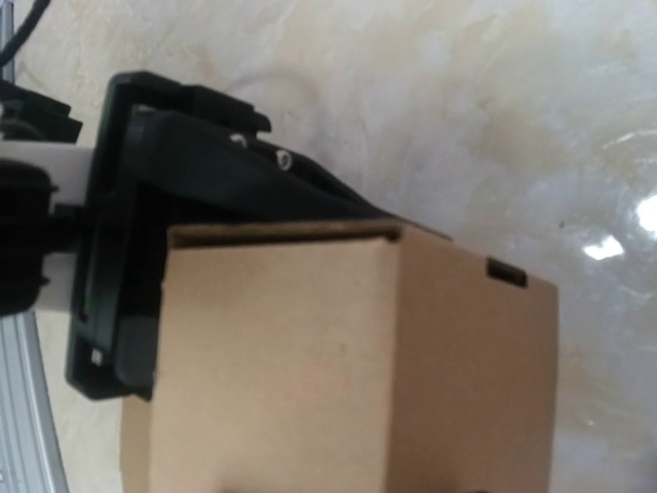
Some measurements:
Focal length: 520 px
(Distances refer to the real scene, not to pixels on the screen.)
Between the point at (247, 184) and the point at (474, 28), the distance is 12.3 cm.
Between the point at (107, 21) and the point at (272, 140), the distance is 24.9 cm.
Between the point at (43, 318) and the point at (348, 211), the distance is 32.9 cm.
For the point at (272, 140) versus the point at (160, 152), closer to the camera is the point at (160, 152).
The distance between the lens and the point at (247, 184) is 12.4 cm.
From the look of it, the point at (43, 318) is 36.3 cm from the camera.
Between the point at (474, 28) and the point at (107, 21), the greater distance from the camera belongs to the point at (107, 21).
